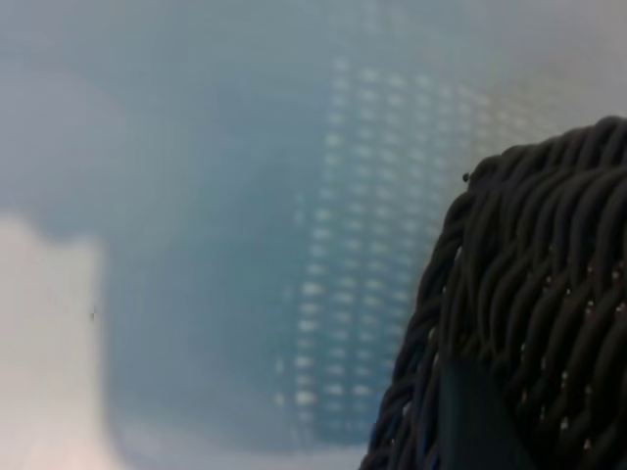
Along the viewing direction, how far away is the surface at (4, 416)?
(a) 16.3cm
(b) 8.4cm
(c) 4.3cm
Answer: (a)
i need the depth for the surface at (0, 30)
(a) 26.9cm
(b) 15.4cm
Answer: (b)
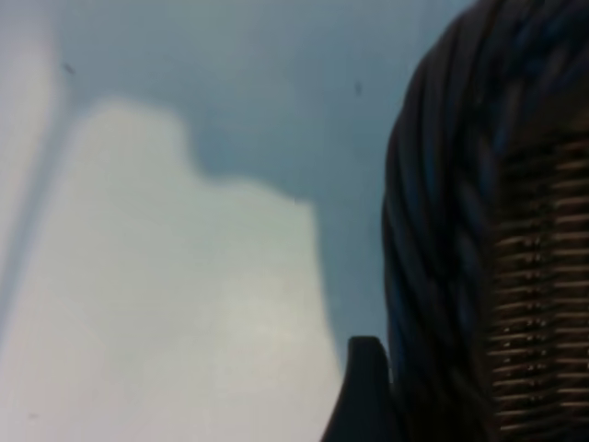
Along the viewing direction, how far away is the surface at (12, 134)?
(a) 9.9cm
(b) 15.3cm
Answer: (b)
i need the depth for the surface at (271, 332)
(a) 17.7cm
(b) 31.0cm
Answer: (a)
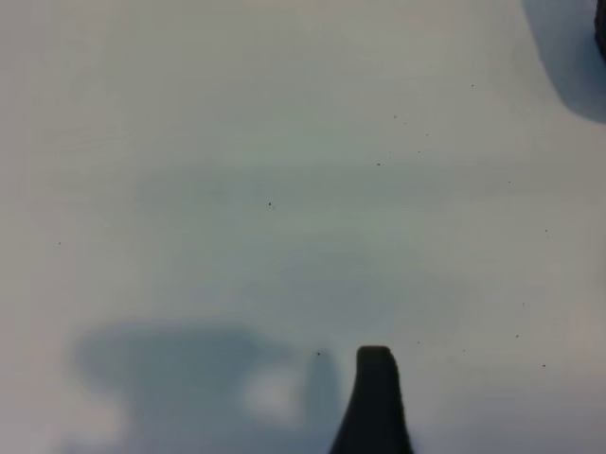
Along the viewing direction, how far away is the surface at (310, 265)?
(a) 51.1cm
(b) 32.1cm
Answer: (b)
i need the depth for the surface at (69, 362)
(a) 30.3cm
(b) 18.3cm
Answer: (a)
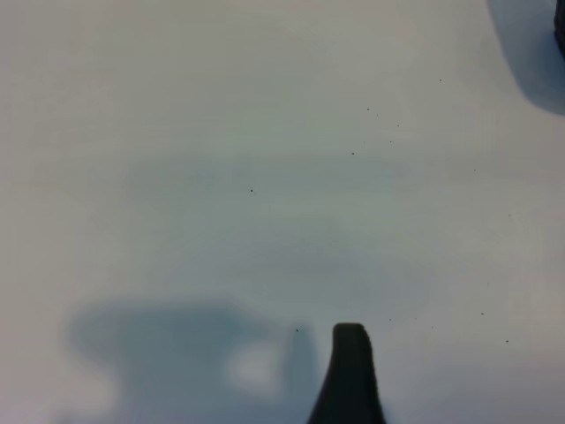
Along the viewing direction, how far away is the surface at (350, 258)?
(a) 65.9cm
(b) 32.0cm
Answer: (b)
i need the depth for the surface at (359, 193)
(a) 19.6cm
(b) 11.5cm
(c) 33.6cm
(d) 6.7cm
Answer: (c)
